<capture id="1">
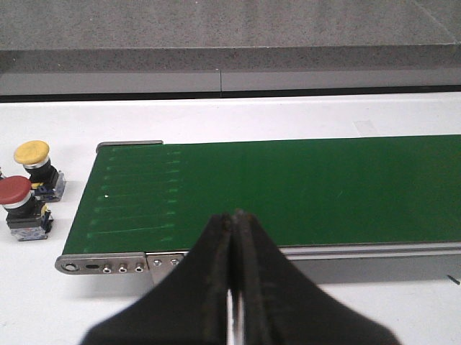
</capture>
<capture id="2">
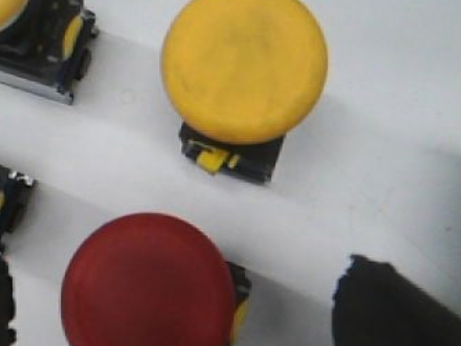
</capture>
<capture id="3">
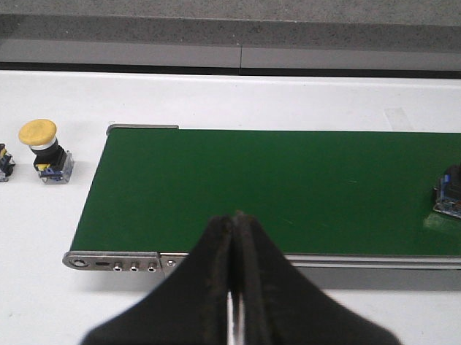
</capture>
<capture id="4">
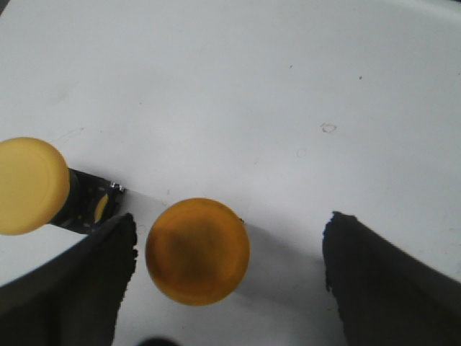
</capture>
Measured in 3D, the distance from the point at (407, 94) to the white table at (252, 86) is 98 mm.
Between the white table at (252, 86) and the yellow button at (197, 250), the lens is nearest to the yellow button.
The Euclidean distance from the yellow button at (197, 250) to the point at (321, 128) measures 125 mm.
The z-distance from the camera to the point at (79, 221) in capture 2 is 227 mm.
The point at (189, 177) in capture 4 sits 213 mm from the camera.
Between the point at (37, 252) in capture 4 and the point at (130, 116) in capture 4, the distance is 95 mm.
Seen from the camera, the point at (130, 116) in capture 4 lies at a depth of 224 mm.
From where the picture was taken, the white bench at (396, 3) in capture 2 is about 235 mm away.
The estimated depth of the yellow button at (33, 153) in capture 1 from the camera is 409 mm.
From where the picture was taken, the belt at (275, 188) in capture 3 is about 350 mm away.
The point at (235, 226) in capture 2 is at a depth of 225 mm.
